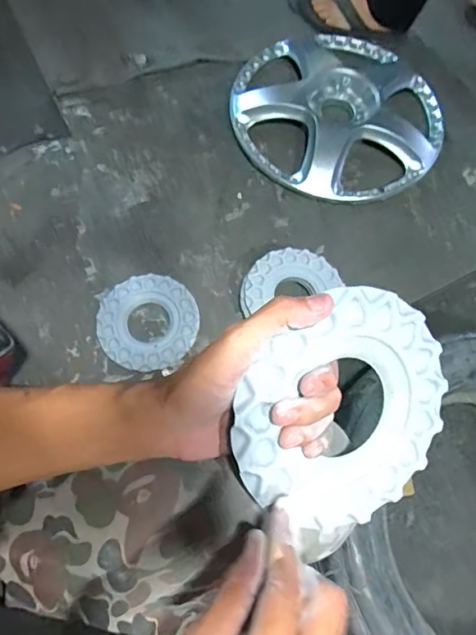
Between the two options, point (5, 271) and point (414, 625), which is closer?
point (414, 625)

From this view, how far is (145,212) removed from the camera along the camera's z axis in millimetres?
914

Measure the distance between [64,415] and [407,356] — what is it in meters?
0.235

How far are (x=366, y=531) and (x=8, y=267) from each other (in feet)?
2.363

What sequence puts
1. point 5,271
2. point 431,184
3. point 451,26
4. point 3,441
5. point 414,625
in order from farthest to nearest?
1. point 451,26
2. point 431,184
3. point 5,271
4. point 414,625
5. point 3,441

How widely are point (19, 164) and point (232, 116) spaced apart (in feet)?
1.389

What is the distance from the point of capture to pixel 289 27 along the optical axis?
1.170m

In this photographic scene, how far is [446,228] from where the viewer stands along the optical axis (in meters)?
0.946

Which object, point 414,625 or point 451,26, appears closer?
point 414,625

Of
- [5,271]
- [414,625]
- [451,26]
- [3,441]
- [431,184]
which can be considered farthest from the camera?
[451,26]

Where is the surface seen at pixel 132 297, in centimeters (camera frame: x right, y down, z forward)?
(-17.9, -3.4, 83.2)

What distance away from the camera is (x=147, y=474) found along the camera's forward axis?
0.350 m

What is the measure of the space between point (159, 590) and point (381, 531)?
32.2 cm

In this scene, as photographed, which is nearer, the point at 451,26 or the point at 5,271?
the point at 5,271

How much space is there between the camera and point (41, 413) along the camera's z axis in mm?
315

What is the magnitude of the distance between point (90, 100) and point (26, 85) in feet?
0.728

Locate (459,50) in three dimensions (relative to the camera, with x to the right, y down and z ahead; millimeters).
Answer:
(528, -637, 1169)

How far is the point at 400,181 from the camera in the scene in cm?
95.9

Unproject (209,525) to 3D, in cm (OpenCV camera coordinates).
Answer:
(-1.9, 14.3, 33.7)

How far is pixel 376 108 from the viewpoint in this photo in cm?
98.1

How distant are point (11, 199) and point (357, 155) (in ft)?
2.201

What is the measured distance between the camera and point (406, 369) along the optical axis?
0.347 metres

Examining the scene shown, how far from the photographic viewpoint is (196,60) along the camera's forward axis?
105.9cm
